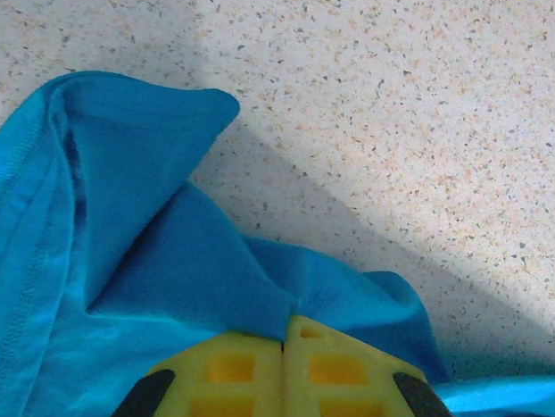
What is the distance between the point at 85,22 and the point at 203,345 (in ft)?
0.624

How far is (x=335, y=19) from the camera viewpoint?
0.206 meters

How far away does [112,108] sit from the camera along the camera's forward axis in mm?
175

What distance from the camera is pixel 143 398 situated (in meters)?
0.056

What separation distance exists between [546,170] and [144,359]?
0.272 metres

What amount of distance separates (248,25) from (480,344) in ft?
0.786

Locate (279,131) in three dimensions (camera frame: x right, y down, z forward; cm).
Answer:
(0.1, -4.4, 19.9)

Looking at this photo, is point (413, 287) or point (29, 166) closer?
point (29, 166)

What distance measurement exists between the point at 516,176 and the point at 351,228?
0.118 metres

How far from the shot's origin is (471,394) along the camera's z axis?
19.3 centimetres

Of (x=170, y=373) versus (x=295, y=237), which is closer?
(x=170, y=373)

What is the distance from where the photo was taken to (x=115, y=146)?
0.169 metres

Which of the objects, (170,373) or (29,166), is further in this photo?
(29,166)

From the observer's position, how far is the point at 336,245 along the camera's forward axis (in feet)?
0.666

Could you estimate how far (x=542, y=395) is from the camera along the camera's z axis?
206mm

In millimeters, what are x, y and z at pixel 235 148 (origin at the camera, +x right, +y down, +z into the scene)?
(-24, -33, 195)

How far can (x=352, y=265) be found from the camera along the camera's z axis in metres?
0.205

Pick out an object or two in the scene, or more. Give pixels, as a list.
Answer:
- cloth (215, 279)
